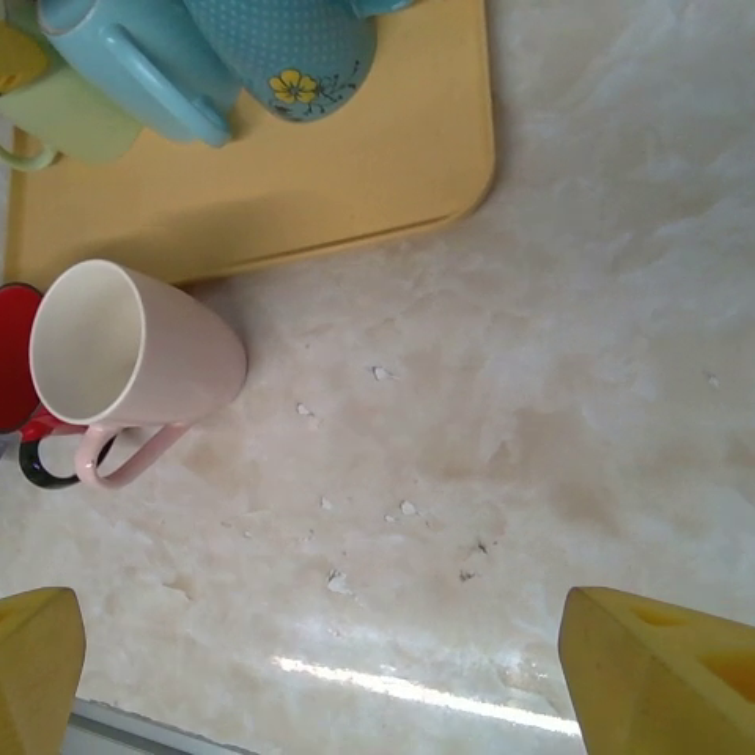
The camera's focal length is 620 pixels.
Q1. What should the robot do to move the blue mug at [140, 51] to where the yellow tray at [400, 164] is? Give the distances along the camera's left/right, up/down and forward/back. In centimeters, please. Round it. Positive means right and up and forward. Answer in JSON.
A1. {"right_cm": 14, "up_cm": -6, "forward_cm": 0}

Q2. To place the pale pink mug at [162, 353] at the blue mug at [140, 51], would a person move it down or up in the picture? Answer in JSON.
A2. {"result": "up"}

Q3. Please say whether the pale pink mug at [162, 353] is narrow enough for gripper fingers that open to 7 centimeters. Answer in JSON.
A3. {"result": false}

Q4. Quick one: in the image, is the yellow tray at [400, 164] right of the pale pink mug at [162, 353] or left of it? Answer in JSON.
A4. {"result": "right"}

